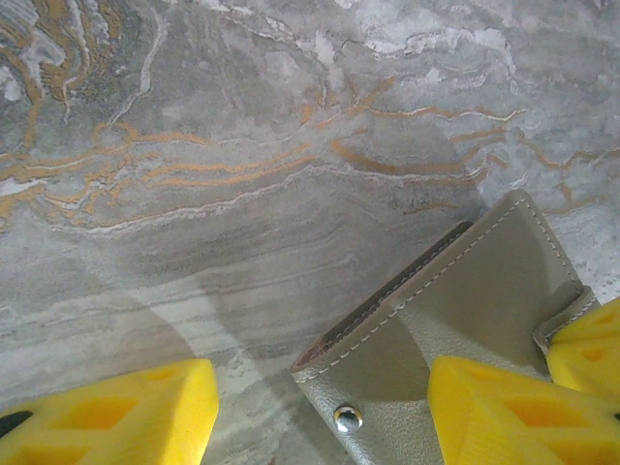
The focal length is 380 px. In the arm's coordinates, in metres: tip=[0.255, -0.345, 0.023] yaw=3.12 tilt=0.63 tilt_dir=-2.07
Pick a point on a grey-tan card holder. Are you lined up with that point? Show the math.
Grey-tan card holder: at (498, 281)
Going straight down, the gripper lands at: (320, 376)
Offset right in the picture ≈ 0.047 m
Offset up in the picture ≈ 0.023 m
Picture right, in the arm's axes = (cos(yaw), sin(yaw)) = (cos(3.12), sin(3.12)) = (-1.000, 0.022)
Picture up, in the arm's axes = (-sin(yaw), cos(yaw)) = (-0.022, -1.000)
Move = offset right * picture right + offset up * picture up = 0.047 * (-1.000, 0.022) + 0.023 * (-0.022, -1.000) = (-0.048, -0.022) m
New position = tip + move = (0.255, -0.345) + (-0.048, -0.022) = (0.207, -0.367) m
Length of the move = sqrt((-0.048)^2 + (-0.022)^2) = 0.053 m
Lined up (within 0.02 m)? 0.053 >= 0.02, so no
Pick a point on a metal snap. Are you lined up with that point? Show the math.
Metal snap: at (347, 418)
Going straight down, the gripper lands at: (320, 376)
Offset right in the picture ≈ 0.004 m
Offset up in the picture ≈ -0.008 m
Picture right, in the arm's axes = (cos(yaw), sin(yaw)) = (cos(3.12), sin(3.12)) = (-1.000, 0.022)
Picture up, in the arm's axes = (-sin(yaw), cos(yaw)) = (-0.022, -1.000)
Move = offset right * picture right + offset up * picture up = 0.004 * (-1.000, 0.022) + (-0.008) * (-0.022, -1.000) = (-0.004, 0.008) m
New position = tip + move = (0.255, -0.345) + (-0.004, 0.008) = (0.251, -0.337) m
Length of the move = sqrt((-0.004)^2 + 0.008^2) = 0.009 m
Lined up (within 0.02 m)? 0.009 < 0.02, so yes
